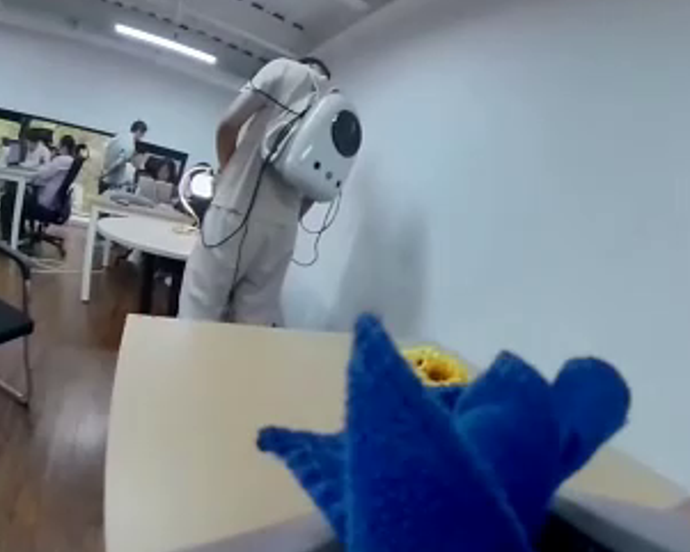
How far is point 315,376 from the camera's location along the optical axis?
79.2cm

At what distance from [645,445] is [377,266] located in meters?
1.332

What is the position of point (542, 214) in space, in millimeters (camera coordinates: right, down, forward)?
(592, -208, 946)

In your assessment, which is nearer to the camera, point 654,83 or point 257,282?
point 654,83

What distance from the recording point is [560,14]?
0.966 m

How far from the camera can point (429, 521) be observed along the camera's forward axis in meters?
0.059

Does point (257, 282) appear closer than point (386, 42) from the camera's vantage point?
Yes

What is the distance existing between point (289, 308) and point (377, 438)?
2.559m

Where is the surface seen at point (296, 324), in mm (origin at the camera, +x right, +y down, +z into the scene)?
(-335, 324, 2434)

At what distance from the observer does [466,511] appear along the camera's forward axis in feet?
0.189

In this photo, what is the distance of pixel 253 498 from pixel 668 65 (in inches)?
53.15

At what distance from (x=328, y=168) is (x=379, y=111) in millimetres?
849

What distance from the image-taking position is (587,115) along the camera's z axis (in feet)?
2.759

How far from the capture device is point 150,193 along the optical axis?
9.822ft

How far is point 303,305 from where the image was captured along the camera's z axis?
2374 millimetres

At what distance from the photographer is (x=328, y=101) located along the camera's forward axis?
1272mm

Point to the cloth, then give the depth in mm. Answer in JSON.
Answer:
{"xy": [445, 472], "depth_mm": 59}
